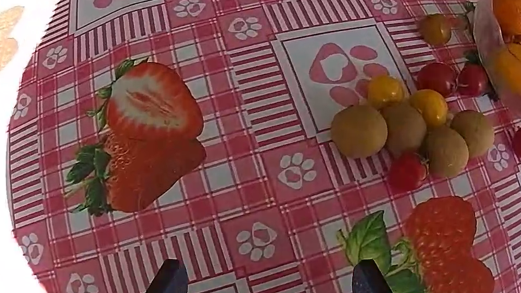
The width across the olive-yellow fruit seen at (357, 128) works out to 27 mm.
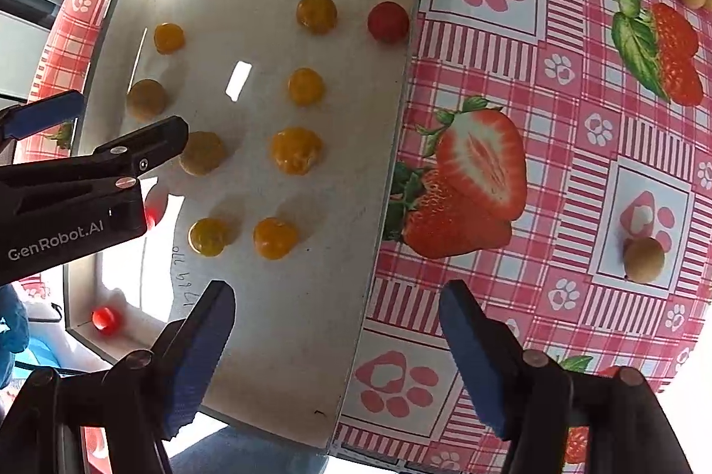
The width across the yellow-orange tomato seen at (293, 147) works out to 28 mm.
